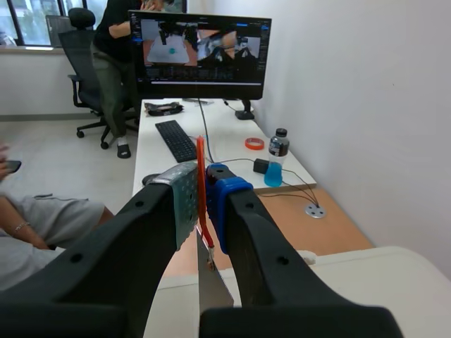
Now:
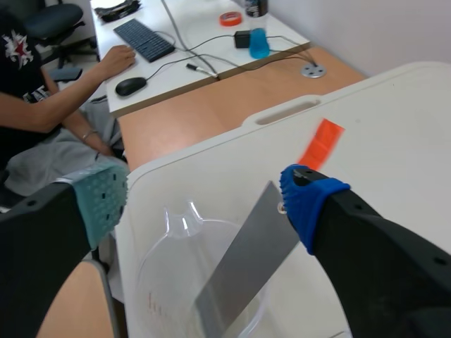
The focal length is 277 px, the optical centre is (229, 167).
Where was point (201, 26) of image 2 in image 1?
[228, 143]
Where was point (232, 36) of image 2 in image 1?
[252, 161]
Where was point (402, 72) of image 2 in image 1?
[385, 252]
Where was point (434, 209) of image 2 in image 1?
out of view
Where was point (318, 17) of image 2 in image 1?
[326, 167]
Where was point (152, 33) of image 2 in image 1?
[186, 137]
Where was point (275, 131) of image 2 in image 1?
hidden
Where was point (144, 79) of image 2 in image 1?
hidden
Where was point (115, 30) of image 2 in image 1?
[156, 125]
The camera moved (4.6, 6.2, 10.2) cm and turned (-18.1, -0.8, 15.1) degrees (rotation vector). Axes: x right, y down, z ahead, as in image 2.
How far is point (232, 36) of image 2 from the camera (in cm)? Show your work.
Match in image 1: (252, 161)
Lens distortion: small
Corrected for the turn = (252, 161) rotated by (18.1, 0.8, -15.1) degrees = (243, 64)
Shift in y = 64 - 36 = 28 px
Pixels from centre = 64 - 167 = -103 px
Depth = (focal length × move down - pixels from centre × move ahead) / shift = (277 × 6.2 - (-103) × 10.2) / 28 = (1717.4 - (-1050.6)) / 28 = 2768 / 28 = 98.9 cm
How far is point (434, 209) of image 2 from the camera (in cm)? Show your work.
Match in image 1: out of view, so can't triangulate
Depth by eye ≈ 29.4 cm
